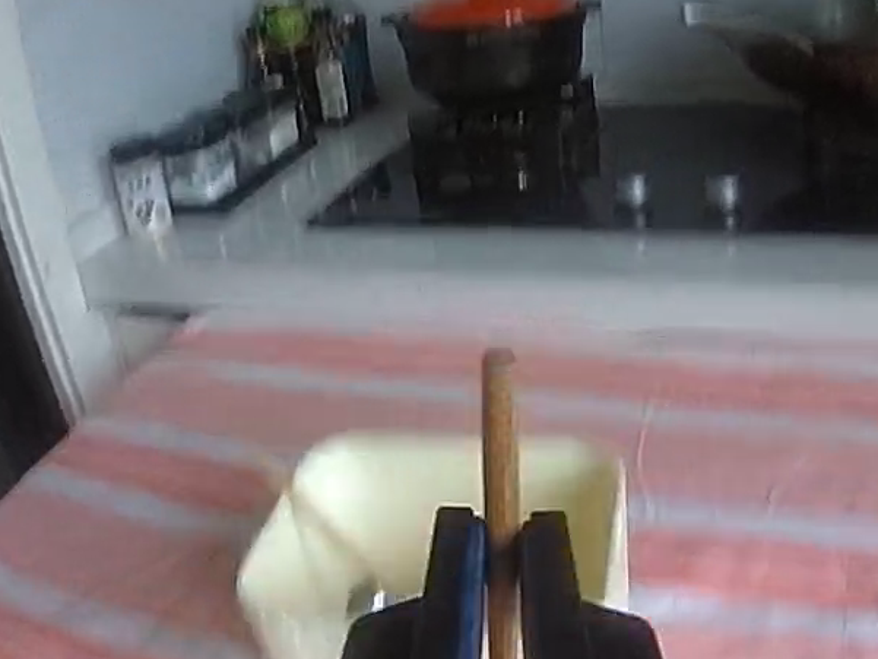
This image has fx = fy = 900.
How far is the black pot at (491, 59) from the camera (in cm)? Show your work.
Physical span ≈ 19.6 cm
Edges: (406, 62), (583, 51)
Span in the image = √((583 - 406)² + (62 - 51)²) = 177 px
Distance from the camera = focal length × physical span / span in the image = 900 × 19.6 / 177 = 99.7 cm
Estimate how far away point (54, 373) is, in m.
0.904
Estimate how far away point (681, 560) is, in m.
0.513
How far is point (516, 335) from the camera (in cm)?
76.4
